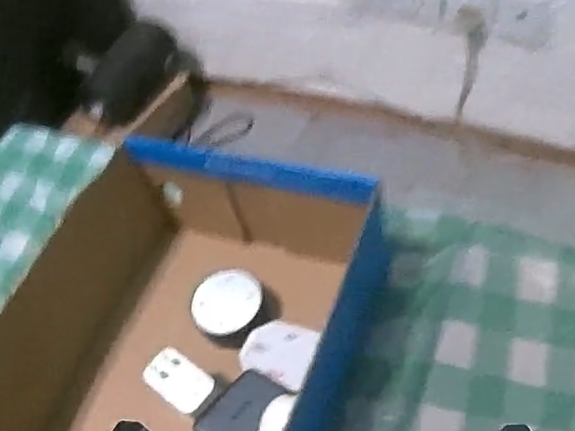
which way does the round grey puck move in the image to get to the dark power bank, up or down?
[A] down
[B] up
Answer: A
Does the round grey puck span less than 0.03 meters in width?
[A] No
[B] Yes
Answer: A
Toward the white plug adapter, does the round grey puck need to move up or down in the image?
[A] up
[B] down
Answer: B
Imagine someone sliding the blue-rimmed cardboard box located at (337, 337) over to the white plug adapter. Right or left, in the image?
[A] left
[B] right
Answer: A
